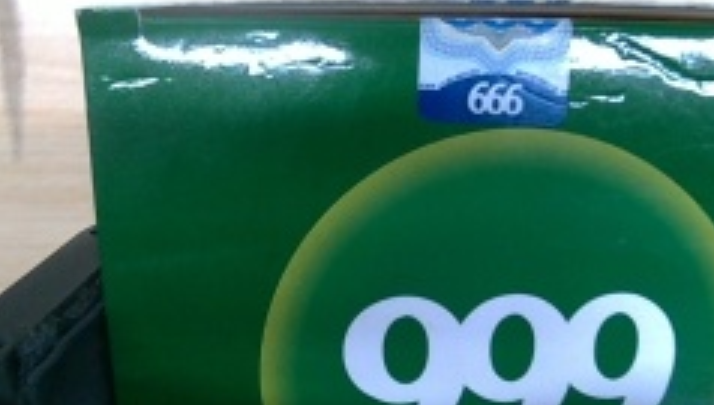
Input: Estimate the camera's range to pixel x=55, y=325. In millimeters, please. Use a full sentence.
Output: The range from the camera to pixel x=55, y=325 is 69 mm.
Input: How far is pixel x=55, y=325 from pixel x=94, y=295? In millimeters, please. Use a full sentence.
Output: Between pixel x=55, y=325 and pixel x=94, y=295, the distance is 7 mm.
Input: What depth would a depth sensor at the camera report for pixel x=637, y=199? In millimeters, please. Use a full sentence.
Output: Pixel x=637, y=199 appears at a camera distance of 67 mm.
